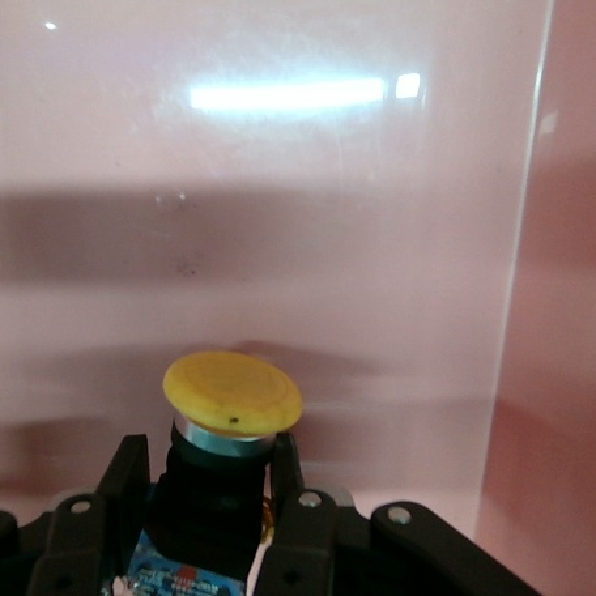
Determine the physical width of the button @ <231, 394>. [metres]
around 0.041 metres
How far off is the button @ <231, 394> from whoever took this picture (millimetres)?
around 140 millimetres
